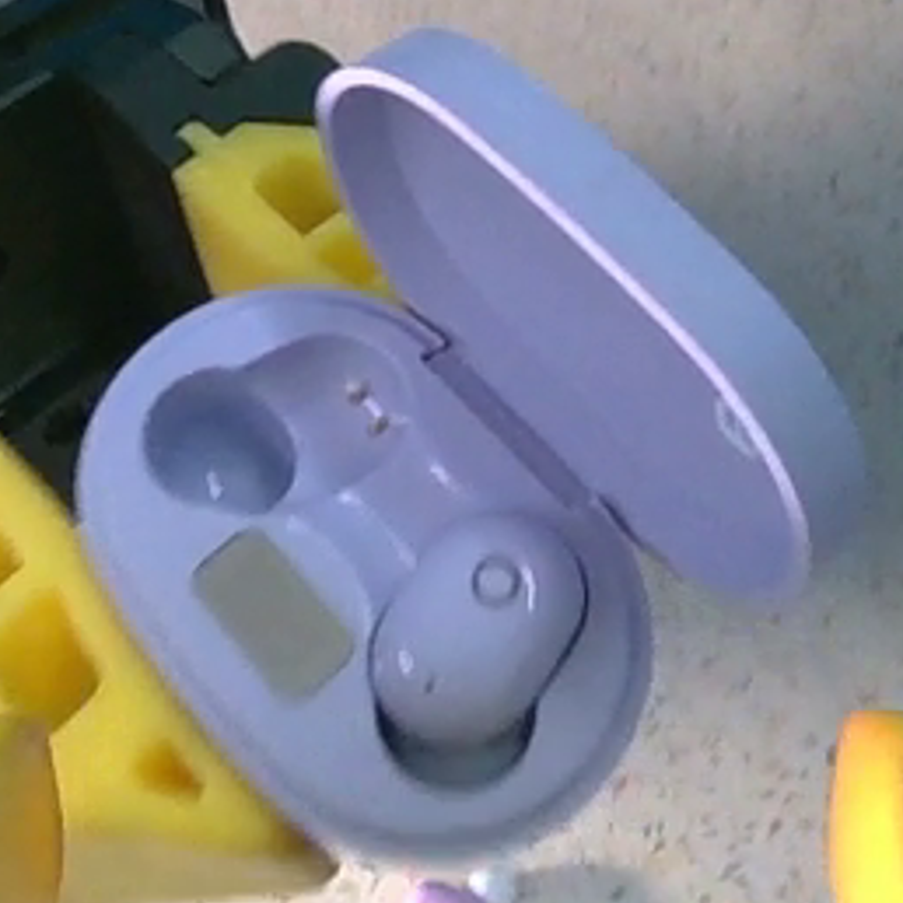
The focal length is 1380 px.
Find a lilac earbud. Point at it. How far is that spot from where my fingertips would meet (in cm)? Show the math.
Where the fingertips would meet: pixel (441, 785), depth ≈ 9.3 cm
Lilac earbud: pixel (467, 649), depth ≈ 11.7 cm
Ahead = object depth - fingertip depth = 11.7 - 9.3 = 2.4 cm
Right of the fingertips ≈ 0.3 cm
Down from the fingertips ≈ -0.3 cm
Total distance = √(ahead² + right² + down²) = √(2.4² + 0.3² + (-0.3)²) = 2.4 cm
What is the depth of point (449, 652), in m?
0.12
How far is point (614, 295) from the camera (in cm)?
11.8
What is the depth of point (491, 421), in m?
0.13
